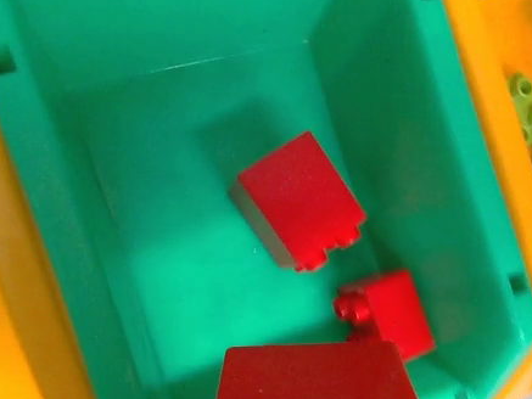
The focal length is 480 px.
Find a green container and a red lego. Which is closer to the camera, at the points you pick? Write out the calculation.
Green container: pixel (156, 256), depth ≈ 18.3 cm
Red lego: pixel (317, 395), depth ≈ 7.1 cm
Comparison: 7.1 < 18.3
Closer: red lego
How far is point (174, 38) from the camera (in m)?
0.167
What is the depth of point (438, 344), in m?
0.178
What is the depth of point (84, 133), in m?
0.177
